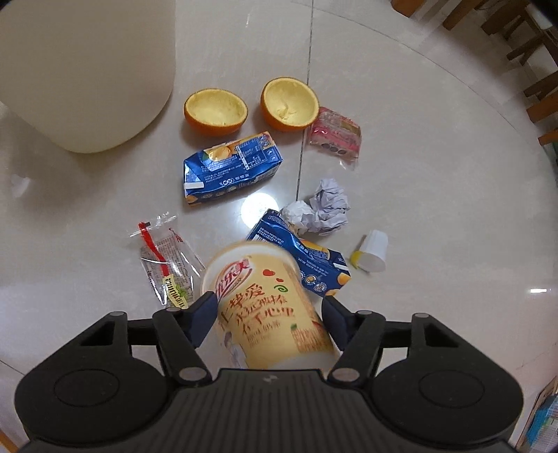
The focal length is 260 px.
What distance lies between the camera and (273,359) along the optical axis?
96mm

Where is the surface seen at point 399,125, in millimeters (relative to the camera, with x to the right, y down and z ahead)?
(224, -190, 376)

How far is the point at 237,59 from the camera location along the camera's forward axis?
0.325m

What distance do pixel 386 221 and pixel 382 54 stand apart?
1.214ft

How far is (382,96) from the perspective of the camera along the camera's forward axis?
37.9 cm

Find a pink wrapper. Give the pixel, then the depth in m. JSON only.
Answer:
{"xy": [335, 134], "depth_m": 0.315}

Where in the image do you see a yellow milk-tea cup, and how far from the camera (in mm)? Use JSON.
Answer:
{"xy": [269, 307], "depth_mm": 111}

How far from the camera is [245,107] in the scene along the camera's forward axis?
288mm

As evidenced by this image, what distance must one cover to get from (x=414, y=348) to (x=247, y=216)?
0.251m

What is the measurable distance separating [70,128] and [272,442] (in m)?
0.281

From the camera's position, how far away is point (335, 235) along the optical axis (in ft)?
1.050

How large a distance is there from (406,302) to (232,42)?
19.11 inches

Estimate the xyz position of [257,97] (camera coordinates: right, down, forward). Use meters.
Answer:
(-0.016, -0.191, 0.322)

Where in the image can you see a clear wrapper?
(164,258)

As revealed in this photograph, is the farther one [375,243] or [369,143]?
[369,143]

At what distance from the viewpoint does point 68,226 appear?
0.806 ft

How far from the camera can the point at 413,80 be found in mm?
413

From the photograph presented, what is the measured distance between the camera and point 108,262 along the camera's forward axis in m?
0.254

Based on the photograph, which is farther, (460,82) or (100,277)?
(460,82)

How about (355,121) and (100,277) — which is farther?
(355,121)
